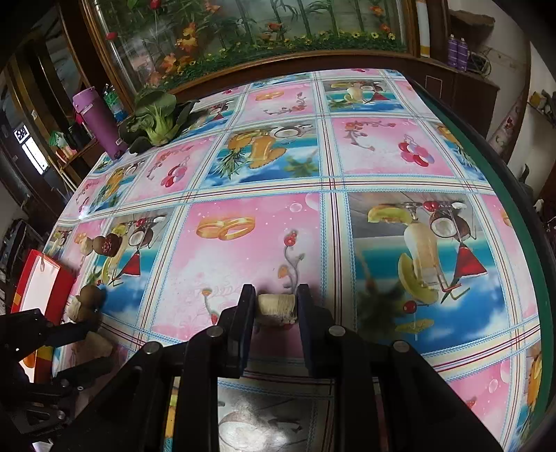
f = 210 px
Q: Can you tell how far the pale beige fruit chunk at [276, 308] is from the camera? Use mm.
A: 108 mm
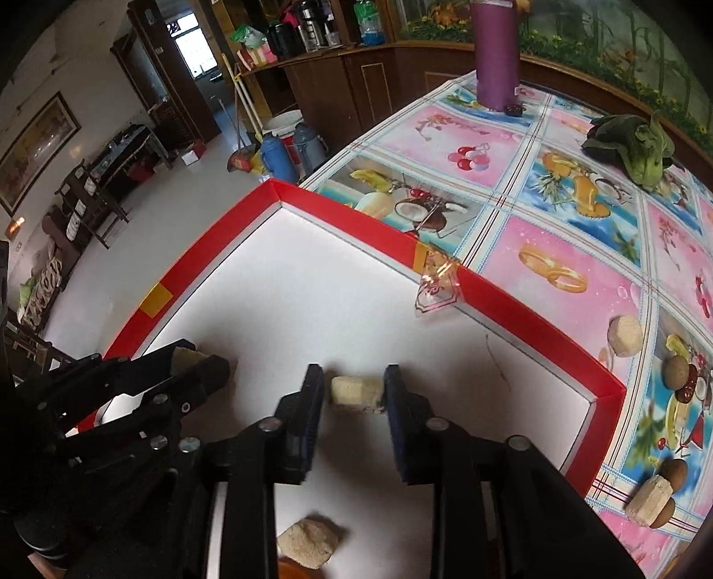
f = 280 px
Q: Can you tell how far the cream block at [356, 394] is from the camera? Use mm.
A: 106 mm
